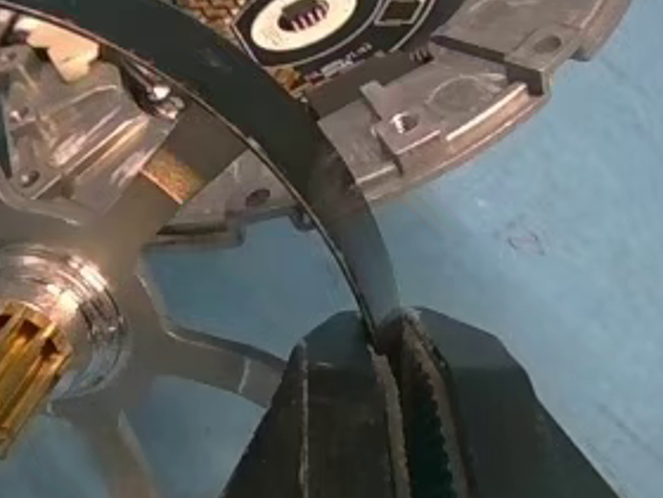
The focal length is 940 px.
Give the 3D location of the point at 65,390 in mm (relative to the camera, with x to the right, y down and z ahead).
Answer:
(-32, 17, 112)

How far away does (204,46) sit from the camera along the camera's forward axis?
0.302 ft

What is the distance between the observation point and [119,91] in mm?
122

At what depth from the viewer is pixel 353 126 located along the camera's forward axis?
0.125 metres

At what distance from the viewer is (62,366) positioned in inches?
4.18

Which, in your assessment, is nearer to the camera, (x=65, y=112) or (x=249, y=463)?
(x=249, y=463)

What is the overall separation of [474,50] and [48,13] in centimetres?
6.5

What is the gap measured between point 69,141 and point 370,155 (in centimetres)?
3.8

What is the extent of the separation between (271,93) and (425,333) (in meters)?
0.029

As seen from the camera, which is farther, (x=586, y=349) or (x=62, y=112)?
(x=586, y=349)

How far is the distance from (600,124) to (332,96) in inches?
5.45

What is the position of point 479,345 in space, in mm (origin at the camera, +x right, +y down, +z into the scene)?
(14, 9, 87)

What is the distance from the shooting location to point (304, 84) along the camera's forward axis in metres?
0.133

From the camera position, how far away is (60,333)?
10.4 cm

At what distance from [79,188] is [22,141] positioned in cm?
1.3

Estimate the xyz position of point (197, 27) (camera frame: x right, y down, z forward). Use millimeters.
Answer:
(-13, -22, 94)

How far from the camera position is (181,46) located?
0.090 metres

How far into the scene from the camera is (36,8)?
0.085 metres

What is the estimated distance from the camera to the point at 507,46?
0.419 feet

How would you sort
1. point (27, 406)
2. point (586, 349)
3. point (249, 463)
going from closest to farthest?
1. point (249, 463)
2. point (27, 406)
3. point (586, 349)

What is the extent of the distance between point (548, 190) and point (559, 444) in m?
0.161

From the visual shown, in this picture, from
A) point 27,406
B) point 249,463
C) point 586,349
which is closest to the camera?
point 249,463
